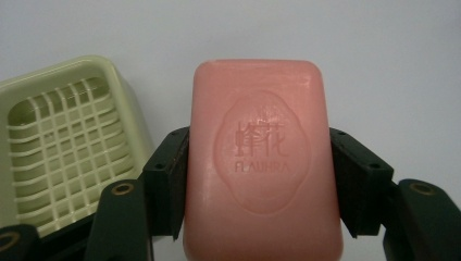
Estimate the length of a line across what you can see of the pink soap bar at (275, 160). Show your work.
Physical size ≈ 4.9 cm
Edges: (189, 160), (332, 160)
Apparent size = 332 - 189 = 143 px
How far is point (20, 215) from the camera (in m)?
0.129
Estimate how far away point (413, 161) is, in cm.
16.6
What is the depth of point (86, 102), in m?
0.162
